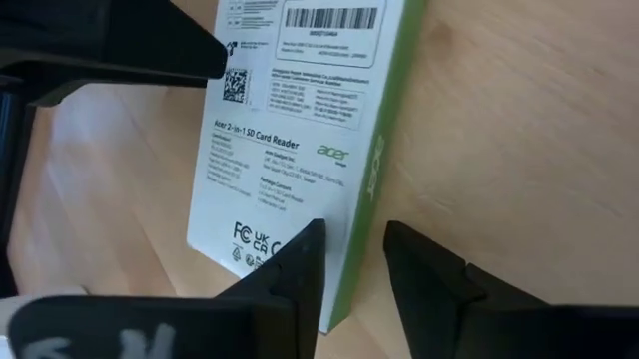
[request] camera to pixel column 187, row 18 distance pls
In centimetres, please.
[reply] Approximately 10.7 centimetres.
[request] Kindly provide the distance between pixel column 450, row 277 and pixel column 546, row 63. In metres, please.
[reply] Looks like 0.061 metres.
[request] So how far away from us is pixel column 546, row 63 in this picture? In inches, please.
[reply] I'd estimate 3.2 inches.
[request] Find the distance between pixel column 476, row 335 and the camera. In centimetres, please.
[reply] It's roughly 5.6 centimetres from the lens.
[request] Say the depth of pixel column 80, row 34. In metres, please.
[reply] Depth: 0.089 metres.
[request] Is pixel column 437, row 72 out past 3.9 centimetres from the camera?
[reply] Yep.
